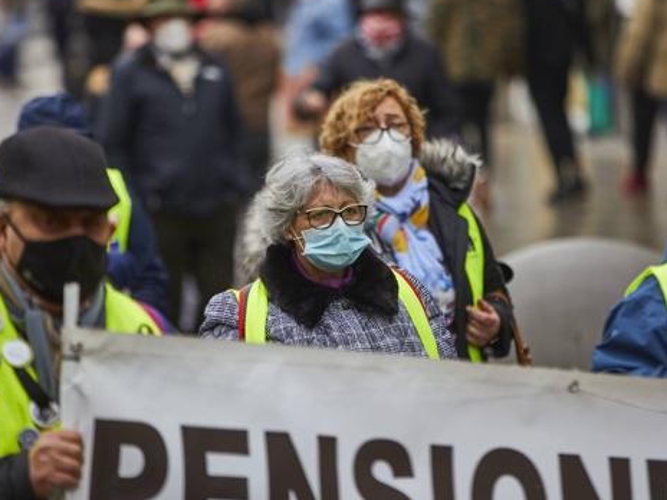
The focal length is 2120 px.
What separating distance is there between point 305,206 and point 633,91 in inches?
421

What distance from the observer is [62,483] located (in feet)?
14.6

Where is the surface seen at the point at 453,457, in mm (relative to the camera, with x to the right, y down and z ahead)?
(277, 480, 4901)

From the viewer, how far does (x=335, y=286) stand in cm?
570

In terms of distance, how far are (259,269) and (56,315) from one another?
3.67 ft

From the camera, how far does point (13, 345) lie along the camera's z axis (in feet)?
15.4

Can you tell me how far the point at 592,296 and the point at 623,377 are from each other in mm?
4493

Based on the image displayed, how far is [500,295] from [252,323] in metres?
1.49

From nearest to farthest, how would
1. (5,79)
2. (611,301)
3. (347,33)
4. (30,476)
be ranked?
(30,476) → (611,301) → (347,33) → (5,79)

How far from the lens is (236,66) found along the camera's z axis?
14.0 meters

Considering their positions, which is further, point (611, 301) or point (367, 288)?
point (611, 301)

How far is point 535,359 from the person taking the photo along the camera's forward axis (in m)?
9.28

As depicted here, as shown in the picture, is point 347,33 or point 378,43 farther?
point 347,33

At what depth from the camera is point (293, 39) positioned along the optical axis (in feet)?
53.3

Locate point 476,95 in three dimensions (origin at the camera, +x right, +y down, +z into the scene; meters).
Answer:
(1.06, -1.14, 15.71)

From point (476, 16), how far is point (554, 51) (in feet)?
2.46

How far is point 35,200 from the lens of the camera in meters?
4.66

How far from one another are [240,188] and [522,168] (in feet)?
27.5

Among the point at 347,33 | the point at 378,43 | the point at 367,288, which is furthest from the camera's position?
the point at 347,33

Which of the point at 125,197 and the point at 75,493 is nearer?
the point at 75,493

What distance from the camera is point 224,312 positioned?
5593 millimetres

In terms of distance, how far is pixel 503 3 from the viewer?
1525cm

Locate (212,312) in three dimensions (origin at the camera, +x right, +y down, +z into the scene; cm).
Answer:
(-32, 16, 560)
